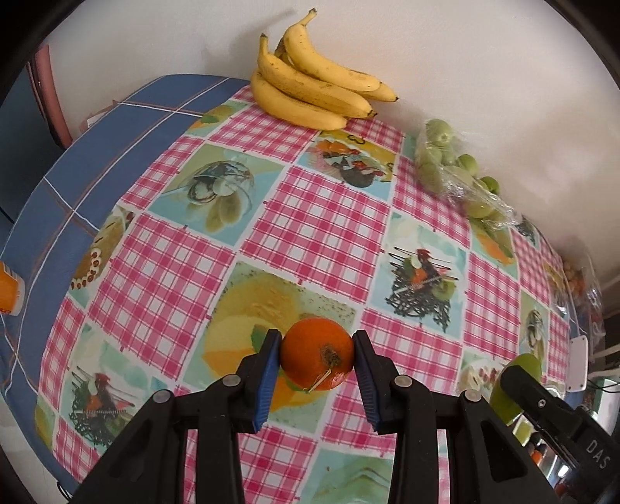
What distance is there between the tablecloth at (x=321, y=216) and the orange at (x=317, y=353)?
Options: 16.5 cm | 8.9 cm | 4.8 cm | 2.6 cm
16.5 cm
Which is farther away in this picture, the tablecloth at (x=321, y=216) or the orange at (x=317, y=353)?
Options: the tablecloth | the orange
the tablecloth
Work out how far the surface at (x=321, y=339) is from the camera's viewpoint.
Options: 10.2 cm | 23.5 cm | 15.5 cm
10.2 cm
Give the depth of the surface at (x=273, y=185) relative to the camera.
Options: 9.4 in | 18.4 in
9.4 in
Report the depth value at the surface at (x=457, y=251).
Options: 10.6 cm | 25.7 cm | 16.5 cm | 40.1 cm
25.7 cm
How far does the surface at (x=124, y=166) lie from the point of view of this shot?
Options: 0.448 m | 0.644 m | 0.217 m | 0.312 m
0.217 m
